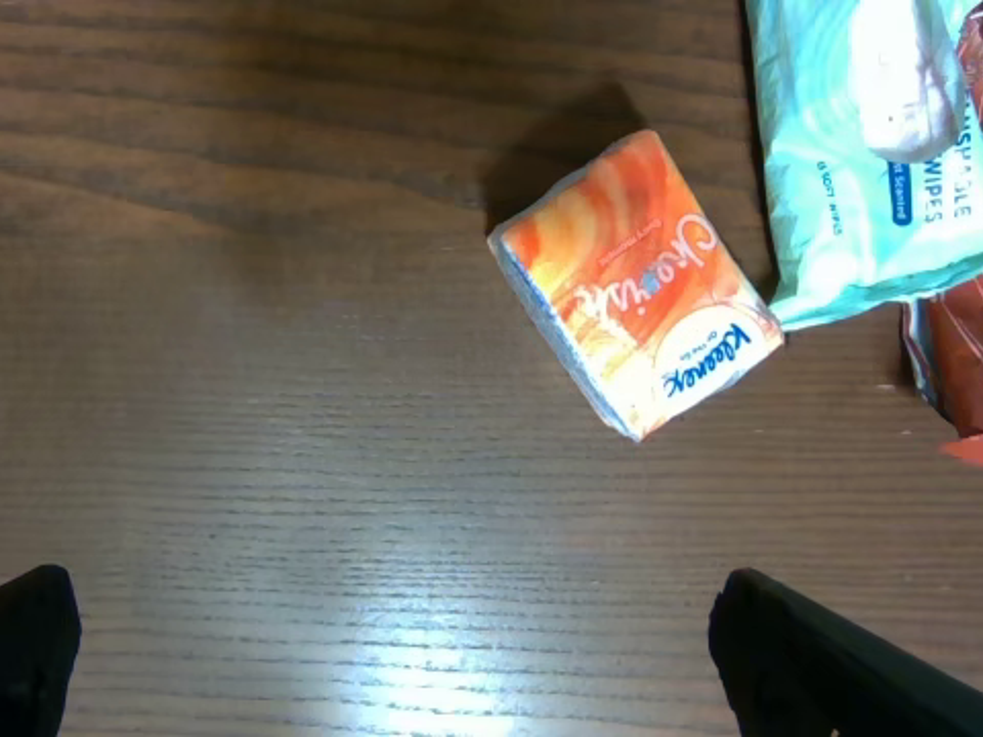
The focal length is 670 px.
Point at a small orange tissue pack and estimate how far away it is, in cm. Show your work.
Pixel: (656, 320)
Endpoints: (565, 181), (703, 396)
Size in the image = √((703 − 565)² + (396 − 181)²) = 255 px
Actual size ≈ 7.2 cm
Depth = focal length × actual size ÷ size in the image = 670 × 7.2 ÷ 255 = 18.9 cm
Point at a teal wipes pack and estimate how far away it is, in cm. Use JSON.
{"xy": [887, 228], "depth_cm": 18.0}
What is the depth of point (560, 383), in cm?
21.5
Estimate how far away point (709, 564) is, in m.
0.225
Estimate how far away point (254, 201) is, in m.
0.205
